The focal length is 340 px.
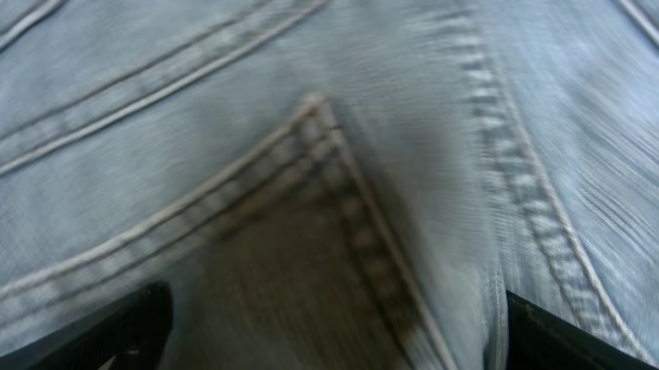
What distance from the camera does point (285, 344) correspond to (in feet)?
0.332

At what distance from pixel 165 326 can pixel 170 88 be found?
2.77 inches

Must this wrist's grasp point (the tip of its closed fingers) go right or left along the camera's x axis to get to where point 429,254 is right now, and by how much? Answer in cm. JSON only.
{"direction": "right", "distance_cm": 3.1}

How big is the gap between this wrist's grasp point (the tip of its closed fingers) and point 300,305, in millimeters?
11

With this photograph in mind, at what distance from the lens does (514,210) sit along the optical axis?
0.100 m

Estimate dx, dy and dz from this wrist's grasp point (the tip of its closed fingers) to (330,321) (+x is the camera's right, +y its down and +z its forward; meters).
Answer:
(0.001, 0.007, 0.006)

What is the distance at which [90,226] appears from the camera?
103 mm

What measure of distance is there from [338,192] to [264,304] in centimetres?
4.1

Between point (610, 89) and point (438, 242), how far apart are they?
0.068 metres

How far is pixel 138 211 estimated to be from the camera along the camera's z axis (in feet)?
0.338

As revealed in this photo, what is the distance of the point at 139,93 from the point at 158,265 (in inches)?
2.11

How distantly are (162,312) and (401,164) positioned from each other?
80 mm

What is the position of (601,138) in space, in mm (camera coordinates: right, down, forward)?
(81, -14, 98)

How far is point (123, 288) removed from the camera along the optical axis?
0.103 m

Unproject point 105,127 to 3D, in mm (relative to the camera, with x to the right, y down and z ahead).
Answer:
(-70, -18, 103)

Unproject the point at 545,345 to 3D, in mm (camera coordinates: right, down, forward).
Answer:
(46, 35, 71)

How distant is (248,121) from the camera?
101 mm

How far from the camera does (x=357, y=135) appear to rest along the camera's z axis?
0.100 m

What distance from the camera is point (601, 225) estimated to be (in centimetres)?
9.9

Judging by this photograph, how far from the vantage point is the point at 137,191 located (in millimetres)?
103
